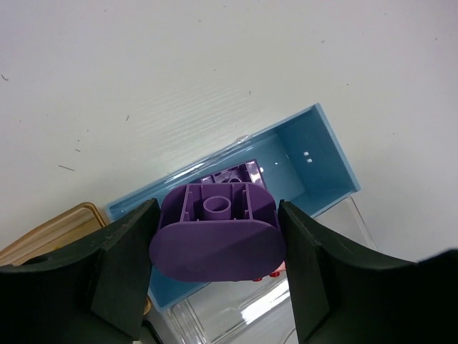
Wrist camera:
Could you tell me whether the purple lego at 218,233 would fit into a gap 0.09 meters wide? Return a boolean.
true
